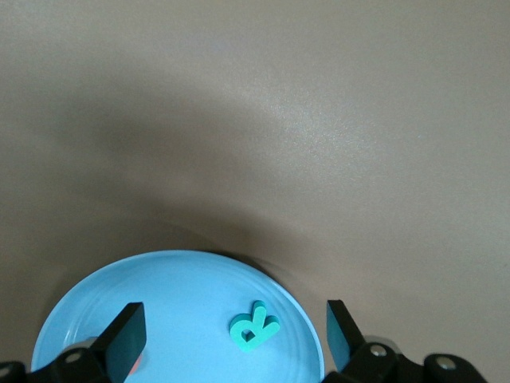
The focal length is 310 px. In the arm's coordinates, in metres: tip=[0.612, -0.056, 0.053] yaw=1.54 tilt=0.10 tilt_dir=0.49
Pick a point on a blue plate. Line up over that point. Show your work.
Blue plate: at (96, 296)
Where the gripper would land: (236, 267)
Offset right in the picture ≈ -0.096 m
Offset up in the picture ≈ -0.018 m
Picture right, in the arm's axes = (cos(yaw), sin(yaw)) = (cos(1.54), sin(1.54)) = (0.031, 1.000)
Picture up, in the arm's axes = (-sin(yaw), cos(yaw)) = (-1.000, 0.031)
Move = offset right × picture right + offset up × picture up = -0.096 × (0.031, 1.000) + (-0.018) × (-1.000, 0.031) = (0.015, -0.097) m
New position = tip + move = (0.612, -0.056) + (0.015, -0.097) = (0.627, -0.153) m
Distance to move = √(0.015² + (-0.097)²) = 0.098 m
Lined up before the move (within 0.02 m)? 0.098 ≥ 0.02, so no
